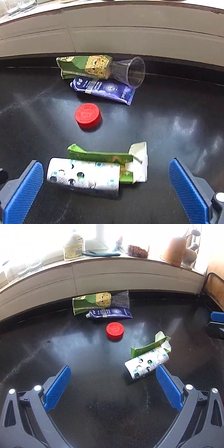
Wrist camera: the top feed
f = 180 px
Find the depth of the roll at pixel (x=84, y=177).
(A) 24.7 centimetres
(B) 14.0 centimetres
(A) 24.7 centimetres
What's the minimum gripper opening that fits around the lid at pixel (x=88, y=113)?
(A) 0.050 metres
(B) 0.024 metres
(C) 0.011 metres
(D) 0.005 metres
(A) 0.050 metres
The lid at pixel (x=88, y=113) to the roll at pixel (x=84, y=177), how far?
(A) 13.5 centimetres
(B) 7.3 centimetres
(A) 13.5 centimetres
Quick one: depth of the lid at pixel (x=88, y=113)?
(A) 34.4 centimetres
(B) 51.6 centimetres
(A) 34.4 centimetres
